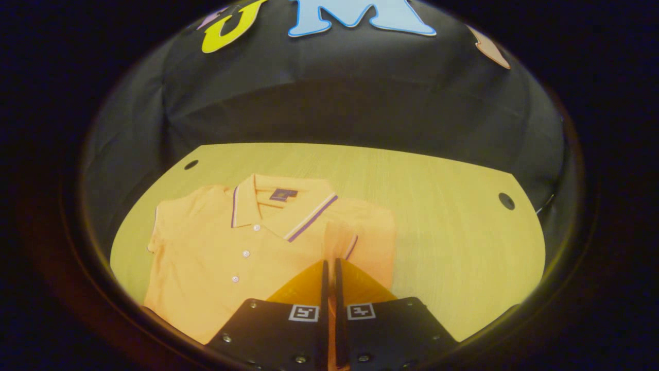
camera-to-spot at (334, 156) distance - 0.336 m
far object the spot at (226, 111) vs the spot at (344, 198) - The spot at (226, 111)
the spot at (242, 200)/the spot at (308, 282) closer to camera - The spot at (308, 282)
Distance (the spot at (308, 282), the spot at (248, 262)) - 0.102 m
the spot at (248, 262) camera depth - 0.158 m
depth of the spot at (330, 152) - 0.351 m
